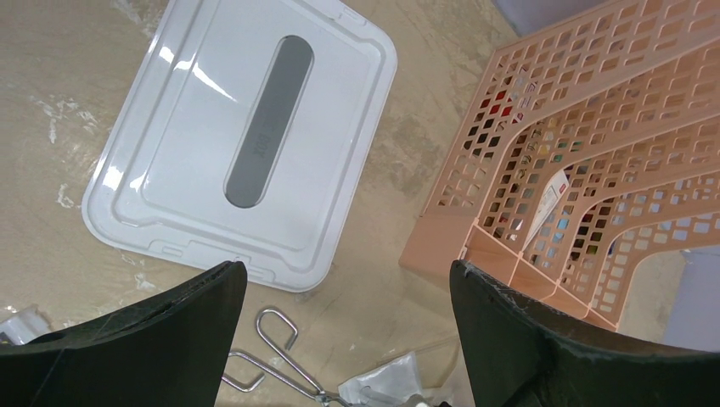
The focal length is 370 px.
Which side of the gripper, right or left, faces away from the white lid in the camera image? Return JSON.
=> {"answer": "right"}
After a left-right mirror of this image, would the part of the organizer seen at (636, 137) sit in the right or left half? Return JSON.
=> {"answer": "left"}
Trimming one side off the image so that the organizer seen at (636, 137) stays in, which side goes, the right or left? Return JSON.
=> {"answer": "left"}
